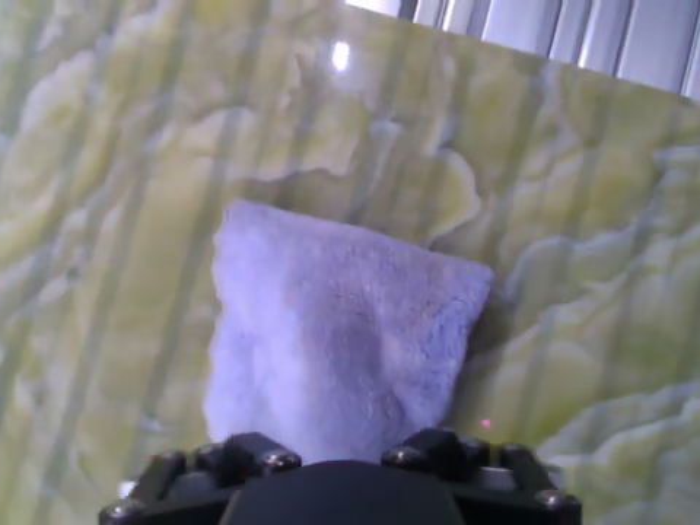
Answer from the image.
Find the depth of pixel x=304, y=314.
[1] 33 centimetres [2] 15 centimetres
Answer: [1] 33 centimetres
please estimate depth for pixel x=209, y=358
[1] 37 centimetres [2] 6 centimetres [3] 20 centimetres [4] 11 centimetres
Answer: [1] 37 centimetres
What is the depth value of pixel x=174, y=88?
[1] 62 centimetres [2] 37 centimetres [3] 22 centimetres [4] 13 centimetres
Answer: [2] 37 centimetres
Tell me how far into the scene pixel x=592, y=194 sits, measured from the camera.
[1] 177 centimetres [2] 81 centimetres [3] 37 centimetres
Answer: [3] 37 centimetres
I want to know how far pixel x=311, y=145 is from the camera.
[1] 37 centimetres [2] 17 centimetres
Answer: [1] 37 centimetres
Compute the depth of pixel x=124, y=369 in camera coordinates.
[1] 37 centimetres [2] 77 centimetres
Answer: [1] 37 centimetres
